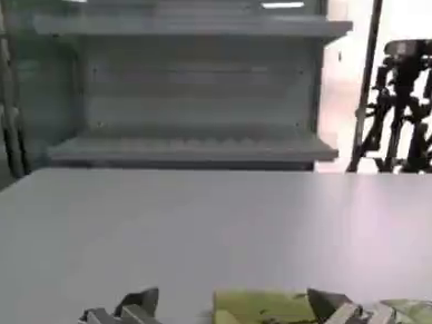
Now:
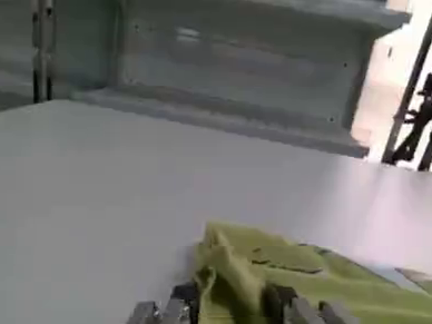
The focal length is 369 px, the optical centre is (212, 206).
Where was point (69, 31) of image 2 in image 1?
[32, 90]
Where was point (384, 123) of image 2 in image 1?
[347, 119]
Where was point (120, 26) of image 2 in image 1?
[79, 72]
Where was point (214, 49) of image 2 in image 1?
[173, 79]
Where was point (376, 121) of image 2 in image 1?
[340, 119]
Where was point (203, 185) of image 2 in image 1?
[199, 246]
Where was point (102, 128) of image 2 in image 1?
[92, 200]
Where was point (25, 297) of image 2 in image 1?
out of view
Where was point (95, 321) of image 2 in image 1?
out of view
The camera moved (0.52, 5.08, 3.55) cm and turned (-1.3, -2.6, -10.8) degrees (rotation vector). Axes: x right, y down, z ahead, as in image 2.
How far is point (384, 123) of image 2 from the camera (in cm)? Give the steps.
In image 1: (347, 119)
Lens distortion: small
Without the rotation = (347, 119) rotated by (1.3, 2.6, 10.8) degrees = (382, 138)
Parallax in y = 138 - 123 = 15 px
Pixels from centre = 138 - 206 = -68 px
Depth = (focal length · move down - pixels from centre · move ahead) / parallax = (369 · 5.08 - (-68) · 3.55) / 15 = (1874.52 - (-241.4)) / 15 = 2115.92 / 15 = 141.1 cm
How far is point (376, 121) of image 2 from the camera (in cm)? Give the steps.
In image 1: (340, 119)
Lens distortion: small
Without the rotation = (340, 119) rotated by (1.3, 2.6, 10.8) degrees = (375, 136)
Parallax in y = 136 - 121 = 15 px
Pixels from centre = 136 - 206 = -70 px
Depth = (focal length · move down - pixels from centre · move ahead) / parallax = (369 · 5.08 - (-70) · 3.55) / 15 = (1874.52 - (-248.5)) / 15 = 2123.02 / 15 = 141.5 cm
